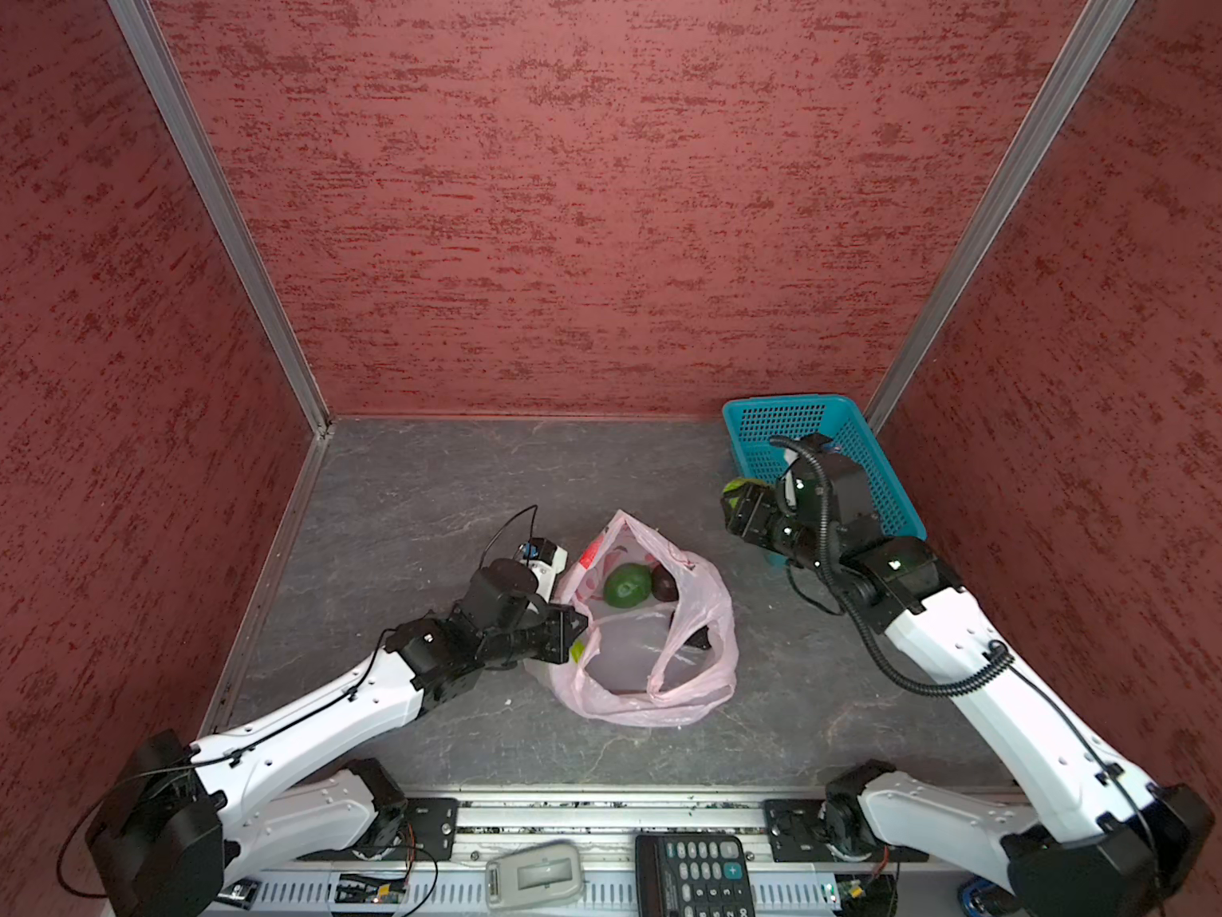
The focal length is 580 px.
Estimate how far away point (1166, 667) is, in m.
0.66
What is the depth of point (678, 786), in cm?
79.6
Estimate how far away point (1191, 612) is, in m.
0.63
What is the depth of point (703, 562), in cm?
79.8
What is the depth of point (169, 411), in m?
0.81
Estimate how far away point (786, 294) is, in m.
1.04
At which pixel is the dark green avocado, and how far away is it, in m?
(627, 585), 0.927 m
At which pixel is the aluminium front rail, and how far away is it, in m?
(605, 828), 0.768 m
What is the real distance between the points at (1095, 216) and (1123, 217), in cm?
4.2
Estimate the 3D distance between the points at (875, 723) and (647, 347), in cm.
73.7
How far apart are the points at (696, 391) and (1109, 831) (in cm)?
93.2
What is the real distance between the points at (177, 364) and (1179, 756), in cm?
133.8
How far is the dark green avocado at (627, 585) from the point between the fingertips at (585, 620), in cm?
16.1
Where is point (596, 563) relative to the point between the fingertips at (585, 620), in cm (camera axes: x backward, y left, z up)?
1.9, -1.4, 8.1
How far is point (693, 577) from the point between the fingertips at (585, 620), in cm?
16.0
